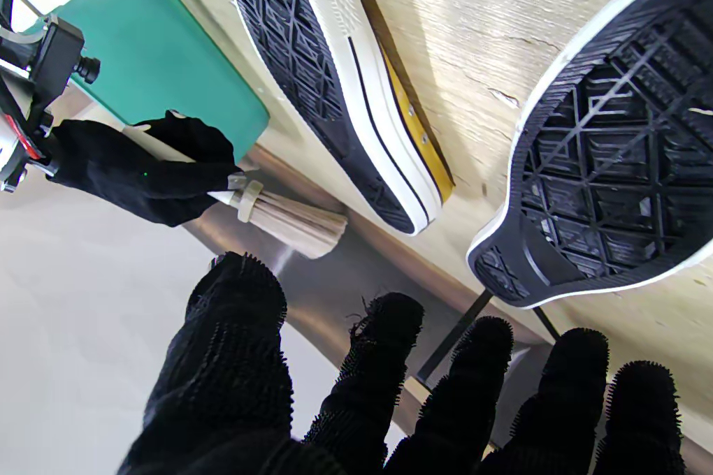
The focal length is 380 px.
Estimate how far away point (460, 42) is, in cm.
20.1
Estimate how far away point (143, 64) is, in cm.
41.4
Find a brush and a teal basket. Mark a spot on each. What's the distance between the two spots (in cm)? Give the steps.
Brush: at (306, 225), depth ≈ 31.3 cm
Teal basket: at (166, 70), depth ≈ 43.2 cm
Gap across the image ≈ 26.8 cm
Depth gap = 43.2 − 31.3 = 11.9 cm
Straight-line distance = √(gap across the image² + depth gap²) = √(26.8² + 11.9²) = 29.3 cm
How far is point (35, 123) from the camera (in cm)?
24.0
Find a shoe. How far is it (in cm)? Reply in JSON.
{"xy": [318, 47], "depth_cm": 21.0}
